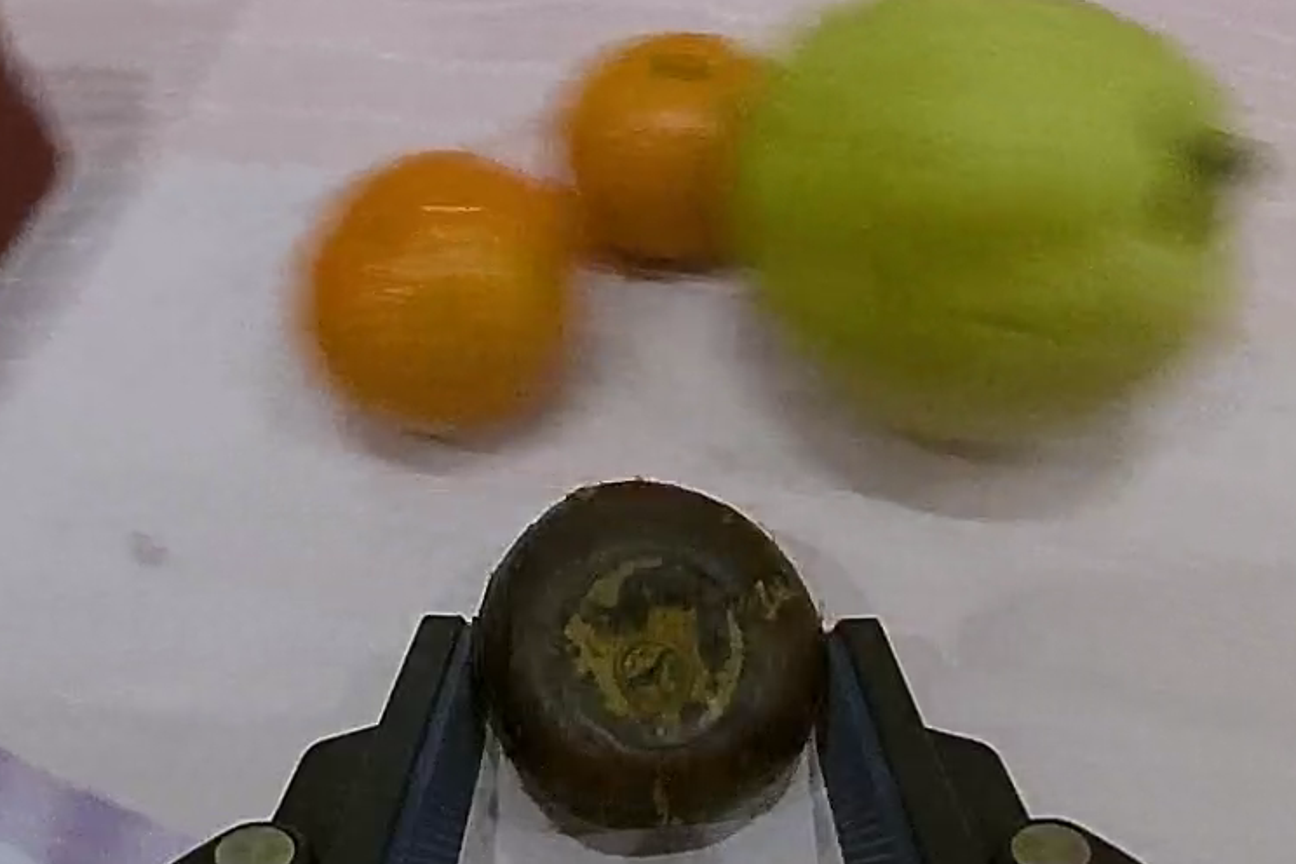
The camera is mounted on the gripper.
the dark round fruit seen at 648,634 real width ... 3.6 centimetres
